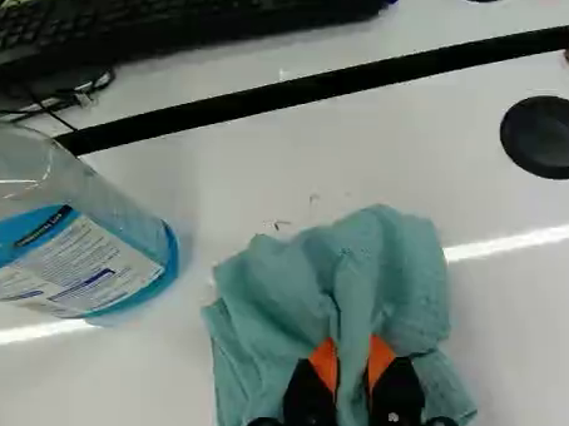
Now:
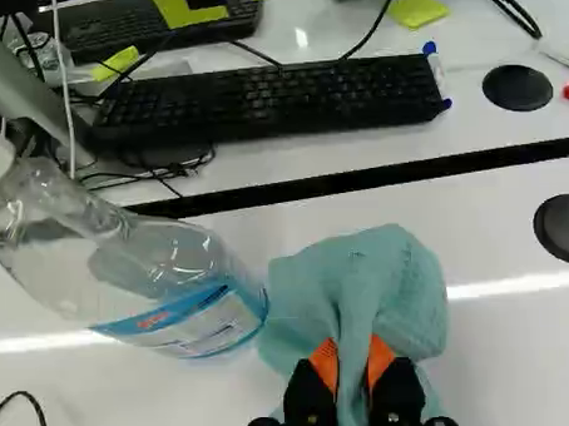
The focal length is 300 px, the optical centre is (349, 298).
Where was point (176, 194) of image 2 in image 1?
[69, 128]
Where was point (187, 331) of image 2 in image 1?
[44, 278]
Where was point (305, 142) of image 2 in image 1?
[223, 52]
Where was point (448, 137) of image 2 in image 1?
[397, 36]
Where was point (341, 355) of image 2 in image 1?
moved
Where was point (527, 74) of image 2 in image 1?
out of view
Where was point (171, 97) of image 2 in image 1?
[59, 12]
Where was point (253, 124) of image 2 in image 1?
[156, 29]
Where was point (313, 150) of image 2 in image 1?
[233, 62]
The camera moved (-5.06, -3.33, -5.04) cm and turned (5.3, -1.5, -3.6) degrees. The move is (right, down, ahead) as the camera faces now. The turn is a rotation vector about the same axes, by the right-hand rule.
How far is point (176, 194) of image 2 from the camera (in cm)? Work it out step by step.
In image 1: (69, 128)
Lens distortion: too large to triangulate
Estimated depth ≈ 36.8 cm
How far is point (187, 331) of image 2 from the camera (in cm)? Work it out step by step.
In image 1: (44, 278)
Lens distortion: too large to triangulate
Estimated depth ≈ 22.6 cm
